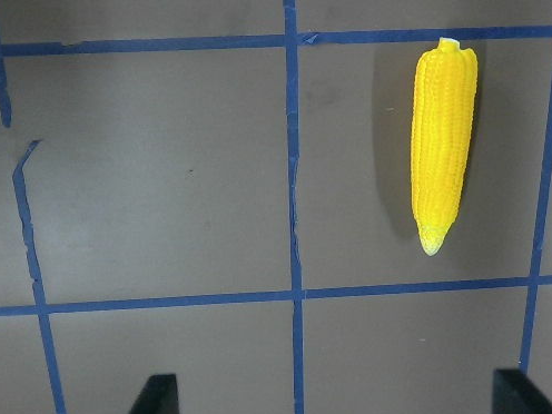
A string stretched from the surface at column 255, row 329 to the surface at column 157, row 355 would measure 4 inches.
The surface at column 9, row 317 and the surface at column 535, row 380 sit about 21 inches from each other.
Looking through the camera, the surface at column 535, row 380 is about 22 inches away.
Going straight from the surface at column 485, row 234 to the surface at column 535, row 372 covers 7 inches.
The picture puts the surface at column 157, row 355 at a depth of 21 inches.
